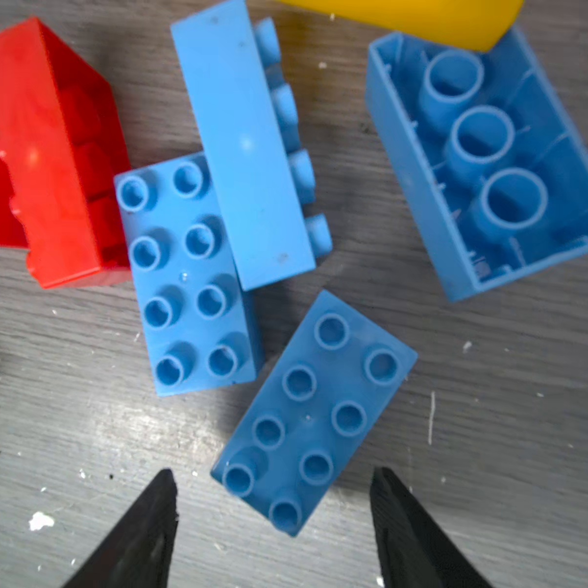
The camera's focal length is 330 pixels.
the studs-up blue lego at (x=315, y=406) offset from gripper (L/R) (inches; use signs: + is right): +0.5
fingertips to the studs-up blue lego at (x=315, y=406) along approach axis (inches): 0.3
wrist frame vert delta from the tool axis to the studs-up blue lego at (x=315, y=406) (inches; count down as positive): -0.8
